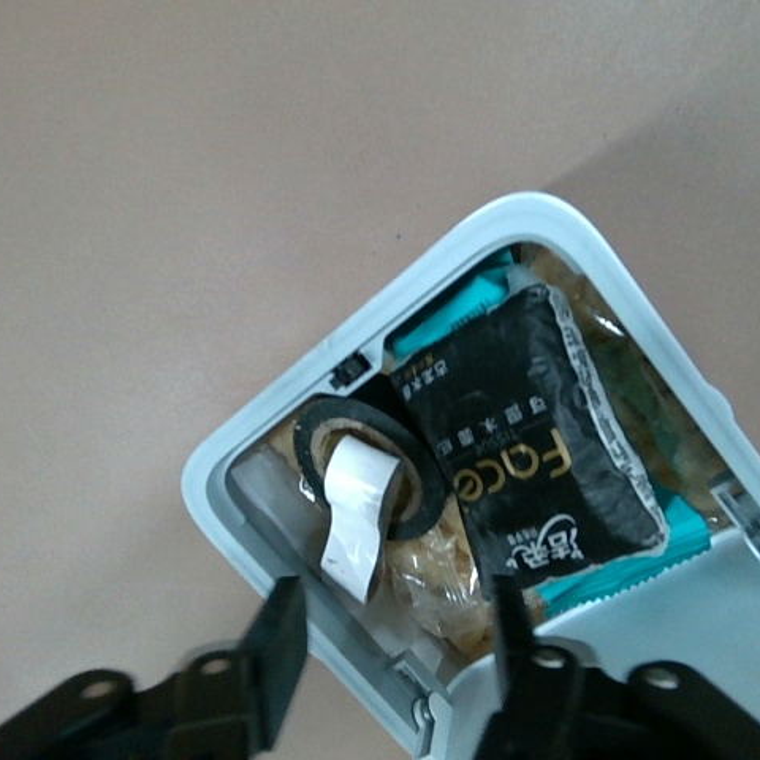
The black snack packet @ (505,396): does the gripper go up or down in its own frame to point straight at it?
up
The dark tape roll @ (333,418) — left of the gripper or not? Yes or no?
yes
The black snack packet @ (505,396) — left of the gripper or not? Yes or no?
no
